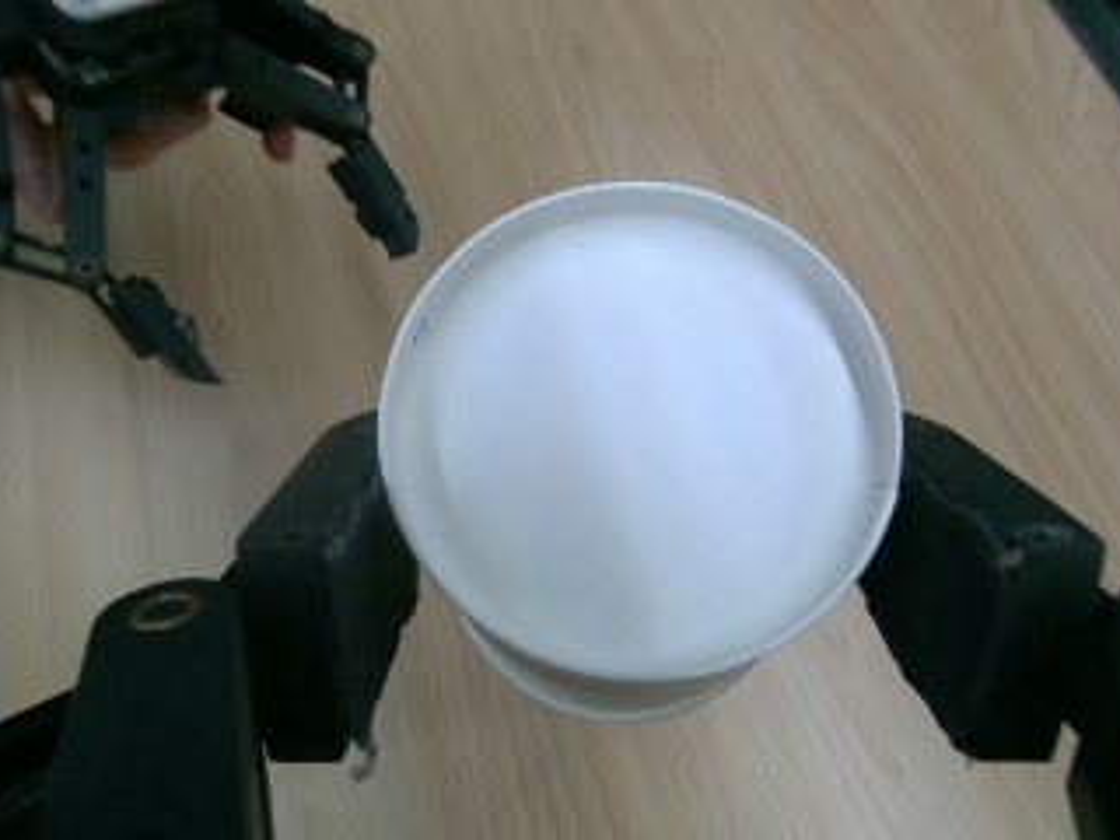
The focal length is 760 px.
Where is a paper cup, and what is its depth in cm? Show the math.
Position in the image: (638, 400)
Edge pixels: (496, 221), (782, 640)
Size in the image = √((782 − 496)² + (640 − 221)²) = 507 px
Actual size ≈ 5.5 cm
Distance from the camera = focal length × actual size ÷ size in the image = 760 × 5.5 ÷ 507 = 8.2 cm
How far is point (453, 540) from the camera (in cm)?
8.0
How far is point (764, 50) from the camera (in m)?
0.416
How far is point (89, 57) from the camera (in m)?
0.212
